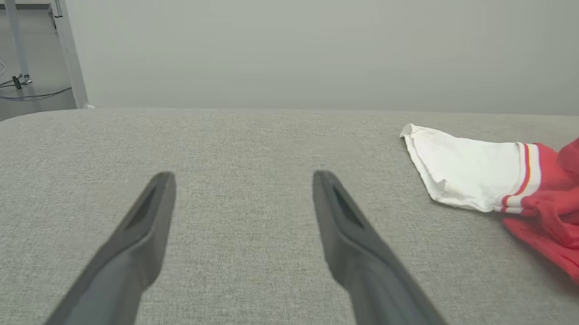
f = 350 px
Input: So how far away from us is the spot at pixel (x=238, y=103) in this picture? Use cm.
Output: Roughly 70.1 cm from the viewpoint.
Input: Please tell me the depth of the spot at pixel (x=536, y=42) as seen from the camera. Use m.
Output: I'd estimate 0.689 m.
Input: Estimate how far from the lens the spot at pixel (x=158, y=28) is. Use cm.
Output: Roughly 60.2 cm.
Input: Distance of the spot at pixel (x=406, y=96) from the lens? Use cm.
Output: About 72.5 cm.
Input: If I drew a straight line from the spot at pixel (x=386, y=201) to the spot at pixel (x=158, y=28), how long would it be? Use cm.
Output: Roughly 51.8 cm in a straight line.
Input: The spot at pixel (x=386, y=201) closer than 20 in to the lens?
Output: yes
